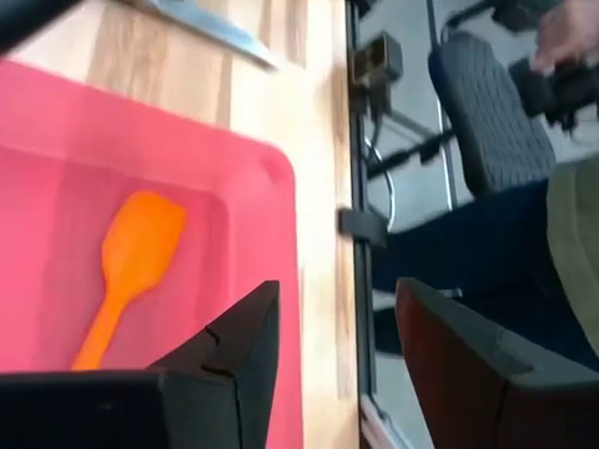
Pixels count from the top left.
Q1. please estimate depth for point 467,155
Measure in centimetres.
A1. 87.1cm

